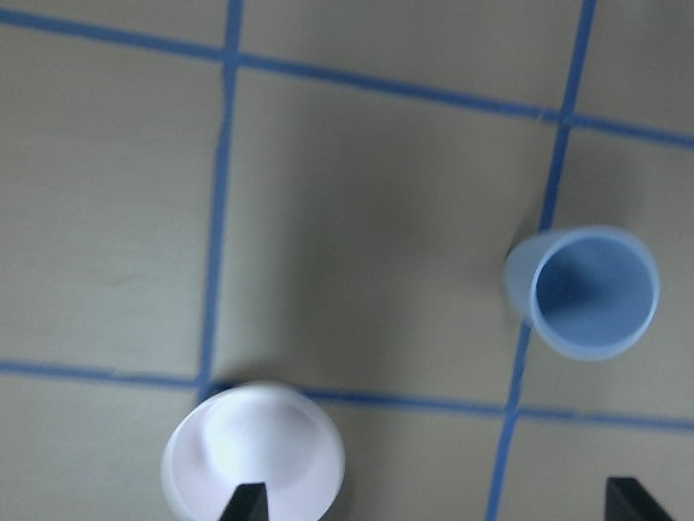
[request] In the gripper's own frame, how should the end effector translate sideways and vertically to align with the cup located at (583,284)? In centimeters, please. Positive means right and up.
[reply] 13.0, 3.4
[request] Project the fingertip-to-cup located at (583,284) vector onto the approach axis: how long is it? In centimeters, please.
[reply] 26.4
